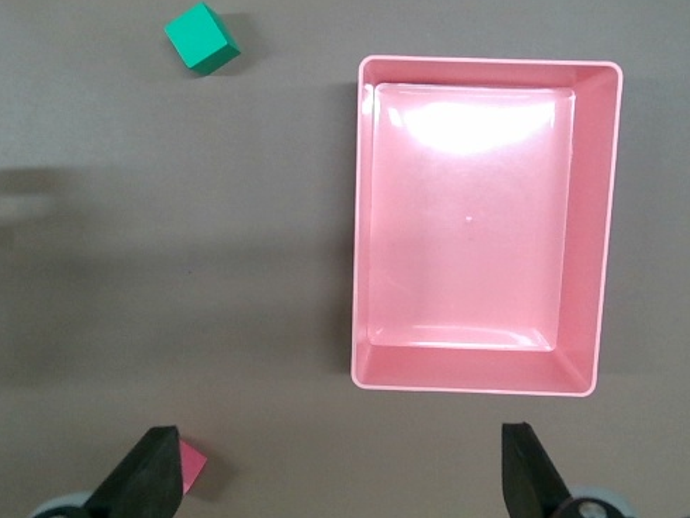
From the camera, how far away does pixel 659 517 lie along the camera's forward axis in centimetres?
65.1

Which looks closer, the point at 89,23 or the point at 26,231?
the point at 89,23

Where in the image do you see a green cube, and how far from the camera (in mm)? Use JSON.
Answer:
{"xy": [202, 37], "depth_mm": 549}

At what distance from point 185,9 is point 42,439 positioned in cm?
55.0

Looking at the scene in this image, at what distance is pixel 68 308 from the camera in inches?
26.46

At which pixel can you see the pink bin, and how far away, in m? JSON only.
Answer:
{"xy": [483, 225], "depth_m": 0.607}

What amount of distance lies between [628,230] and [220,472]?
56.7 cm

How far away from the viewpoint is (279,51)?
0.59m

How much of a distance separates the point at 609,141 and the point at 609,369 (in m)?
0.28

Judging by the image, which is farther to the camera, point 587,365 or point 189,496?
point 189,496

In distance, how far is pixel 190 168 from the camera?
0.63 m

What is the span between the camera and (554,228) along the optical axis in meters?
0.60

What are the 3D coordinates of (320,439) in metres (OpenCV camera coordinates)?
(-0.029, 0.219, 0.674)

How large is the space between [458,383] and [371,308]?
13.9 centimetres

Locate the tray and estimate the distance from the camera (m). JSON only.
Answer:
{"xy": [606, 232], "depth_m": 0.504}

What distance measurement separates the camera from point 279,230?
0.63 m

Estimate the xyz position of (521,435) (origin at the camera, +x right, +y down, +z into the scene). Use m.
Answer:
(0.045, 0.045, 0.138)

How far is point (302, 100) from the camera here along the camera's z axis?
59.9 centimetres

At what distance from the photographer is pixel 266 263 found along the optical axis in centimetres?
63.8
